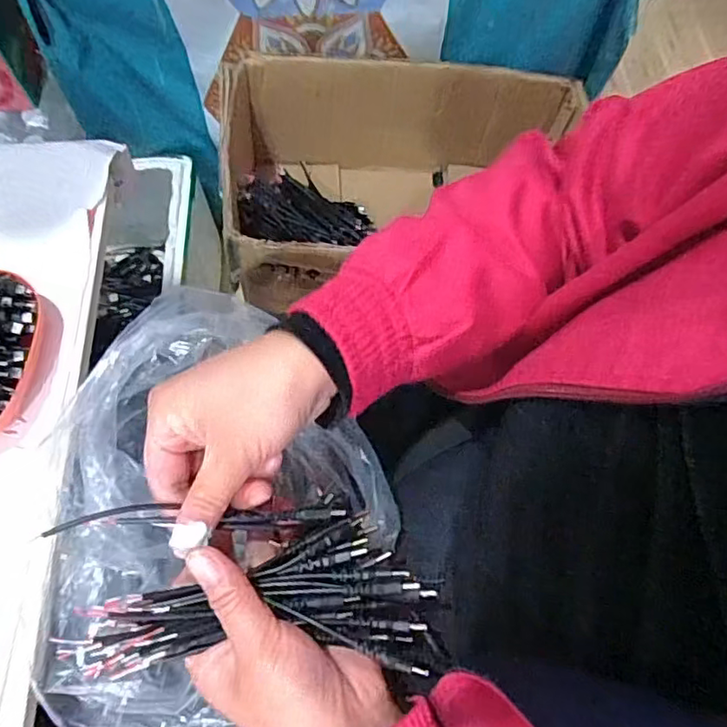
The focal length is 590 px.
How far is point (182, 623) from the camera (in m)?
0.285
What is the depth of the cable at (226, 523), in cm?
31.1
